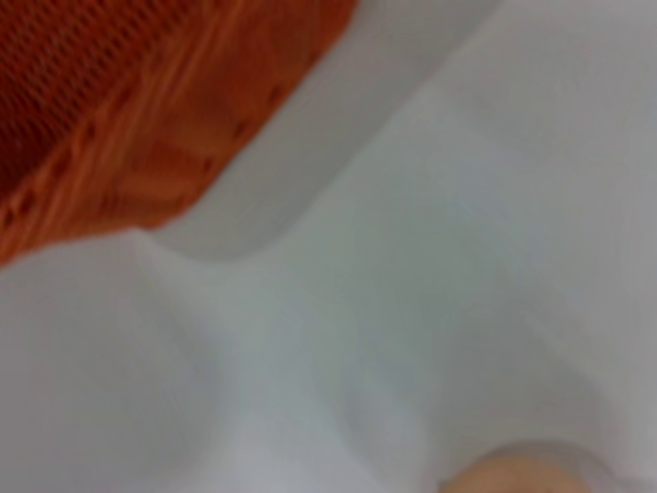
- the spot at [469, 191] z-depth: 0.293 metres
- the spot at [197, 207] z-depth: 0.333 metres
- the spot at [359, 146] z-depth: 0.307 metres
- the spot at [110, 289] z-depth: 0.351 metres
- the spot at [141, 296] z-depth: 0.346 metres
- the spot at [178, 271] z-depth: 0.339 metres
